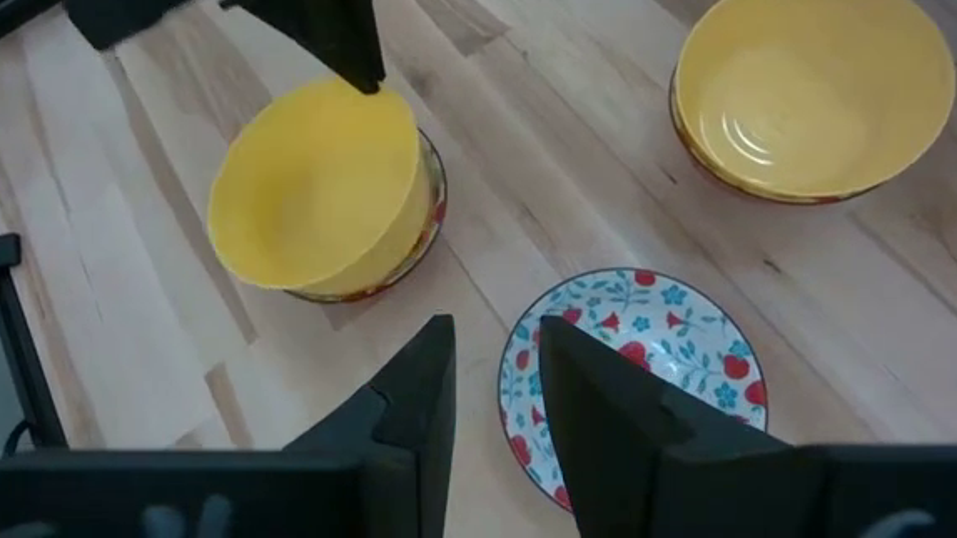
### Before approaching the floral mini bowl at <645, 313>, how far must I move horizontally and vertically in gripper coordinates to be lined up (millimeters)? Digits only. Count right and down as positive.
+95, +81

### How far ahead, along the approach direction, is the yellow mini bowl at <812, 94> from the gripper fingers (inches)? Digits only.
8.5

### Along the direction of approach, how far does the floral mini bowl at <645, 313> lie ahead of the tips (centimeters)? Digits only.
15.8

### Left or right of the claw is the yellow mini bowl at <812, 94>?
right

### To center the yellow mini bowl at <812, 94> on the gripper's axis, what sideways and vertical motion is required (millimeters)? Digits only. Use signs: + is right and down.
+197, -26

